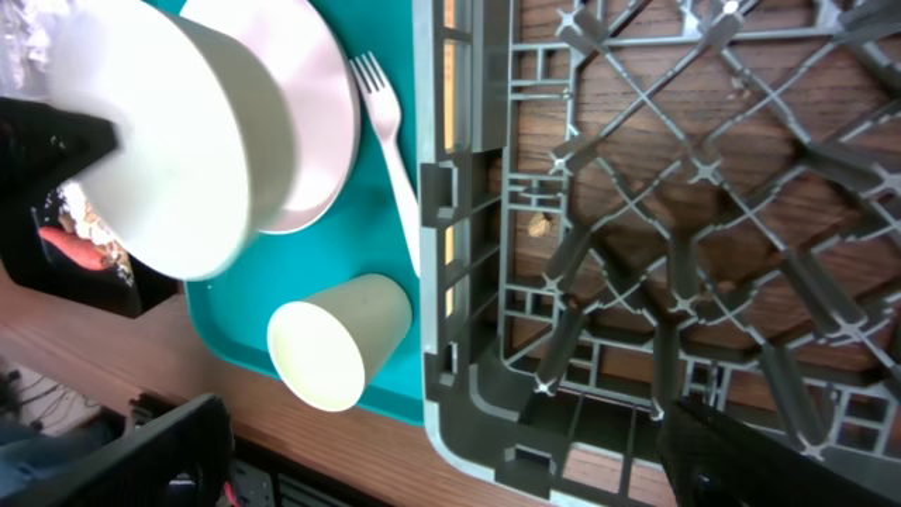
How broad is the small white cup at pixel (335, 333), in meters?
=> 0.067 m
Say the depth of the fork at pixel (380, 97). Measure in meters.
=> 0.302 m
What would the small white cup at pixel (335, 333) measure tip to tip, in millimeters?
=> 98 mm
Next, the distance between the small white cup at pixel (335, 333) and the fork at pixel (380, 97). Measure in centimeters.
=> 15.5 cm
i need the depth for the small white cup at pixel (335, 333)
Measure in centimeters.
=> 27.6 cm
